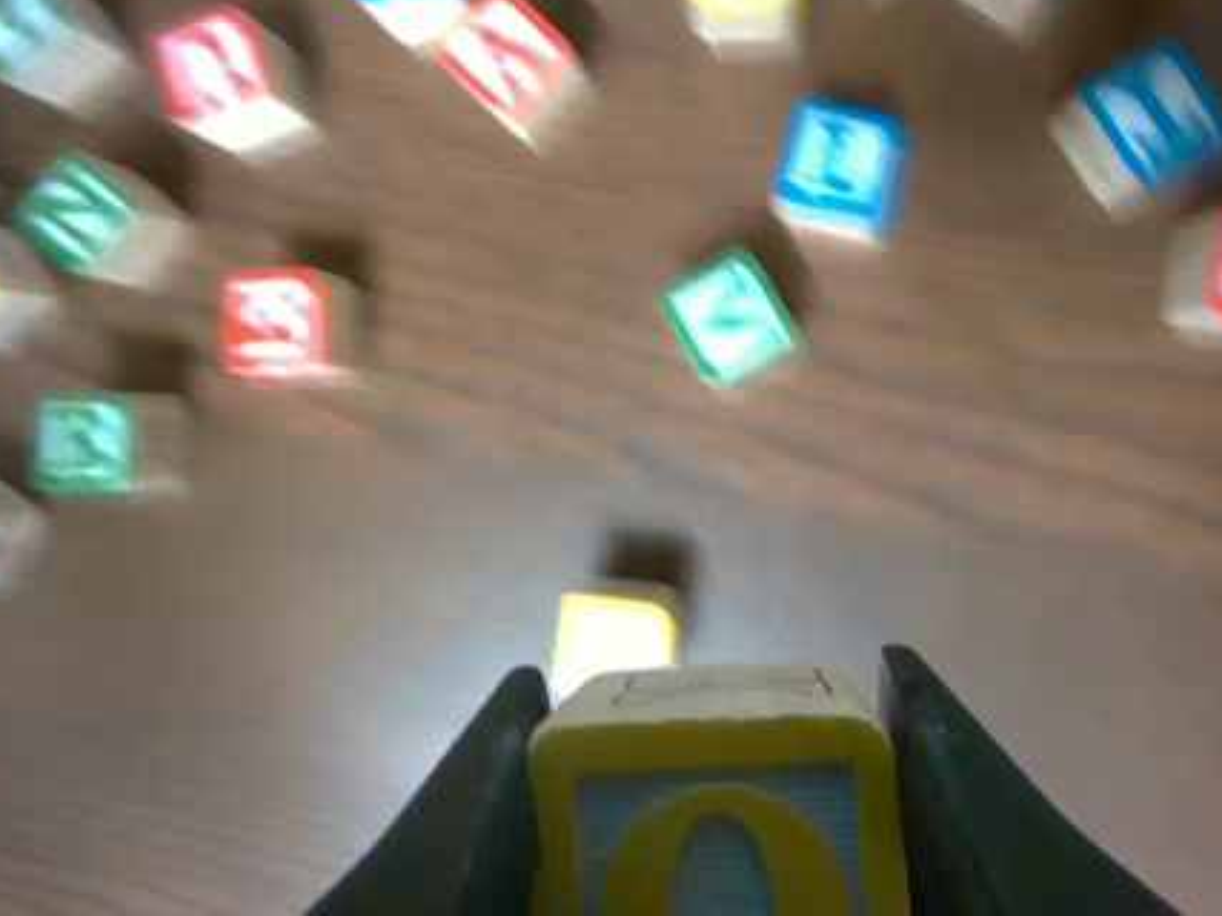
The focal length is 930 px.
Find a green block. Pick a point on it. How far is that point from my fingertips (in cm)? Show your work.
Where the fingertips would meet: pixel (687, 737), depth ~ 9.5 cm
Green block: pixel (728, 313), depth ~ 26.5 cm
Forward = object depth - fingertip depth = 26.5 - 9.5 = 17.0 cm
Right of the fingertips ~ 1.1 cm
Down from the fingertips ~ -5.8 cm
Total distance = sqrt(forward**2 + right**2 + down**2) = sqrt(17.0**2 + 1.1**2 + (-5.8)**2) = 18.0 cm
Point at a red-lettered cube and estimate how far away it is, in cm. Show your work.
Location: (510, 58)
Edges: (465, 17), (567, 109)
Apparent span = sqrt((567 - 465)**2 + (109 - 17)**2) = 137 px
Real span ~ 4.0 cm
Distance = focal length * real span / apparent span = 930 * 4.0 / 137 = 27.2 cm
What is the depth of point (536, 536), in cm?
29.9
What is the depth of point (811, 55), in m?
0.29
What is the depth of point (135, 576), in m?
0.31
